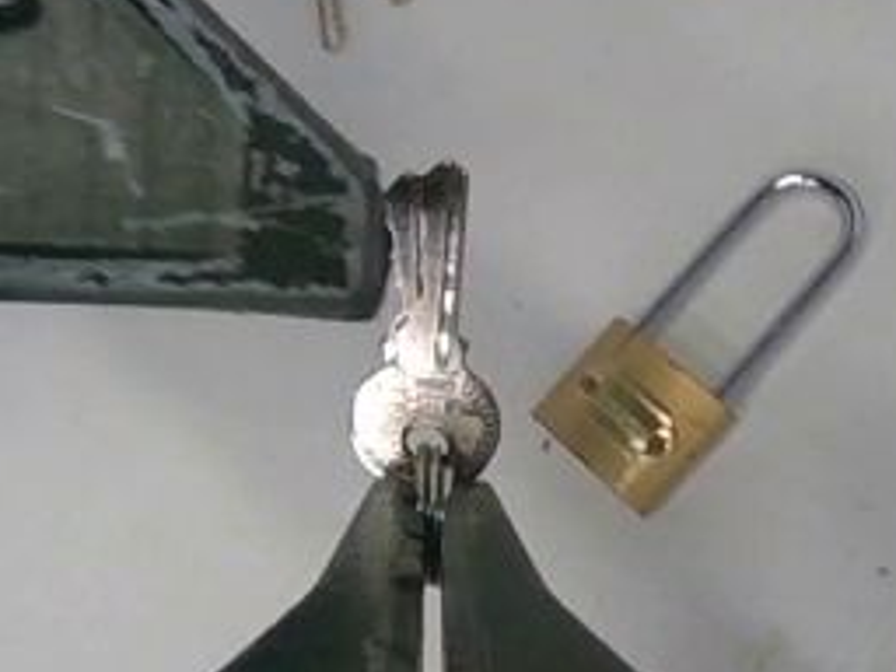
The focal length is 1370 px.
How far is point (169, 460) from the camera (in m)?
0.30
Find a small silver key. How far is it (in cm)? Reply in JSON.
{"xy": [425, 414], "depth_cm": 14.6}
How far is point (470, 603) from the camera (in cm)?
10.6
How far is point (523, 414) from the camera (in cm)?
27.5
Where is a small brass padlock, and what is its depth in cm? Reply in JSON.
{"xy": [628, 411], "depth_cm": 25.5}
